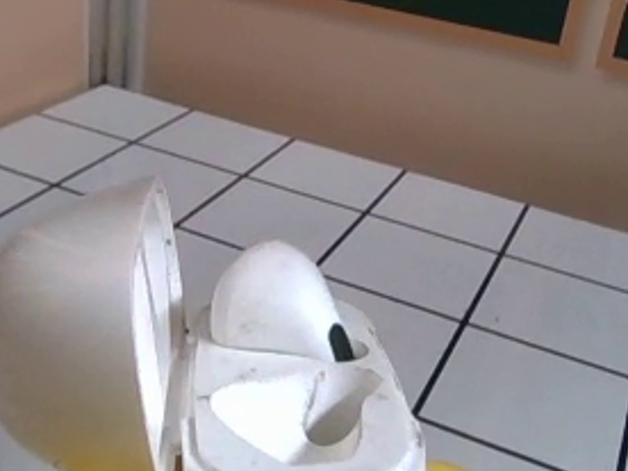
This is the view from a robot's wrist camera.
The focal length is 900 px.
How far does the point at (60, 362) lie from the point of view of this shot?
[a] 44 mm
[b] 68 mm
[b] 68 mm
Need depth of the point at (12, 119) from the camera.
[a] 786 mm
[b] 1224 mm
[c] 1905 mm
[a] 786 mm
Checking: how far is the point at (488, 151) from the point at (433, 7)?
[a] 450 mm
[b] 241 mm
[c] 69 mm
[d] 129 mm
[d] 129 mm
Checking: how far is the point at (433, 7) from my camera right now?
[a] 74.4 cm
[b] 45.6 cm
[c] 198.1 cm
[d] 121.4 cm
[a] 74.4 cm
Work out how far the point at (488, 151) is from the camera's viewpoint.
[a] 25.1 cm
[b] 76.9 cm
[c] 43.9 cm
[b] 76.9 cm
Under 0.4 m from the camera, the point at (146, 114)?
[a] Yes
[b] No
[b] No
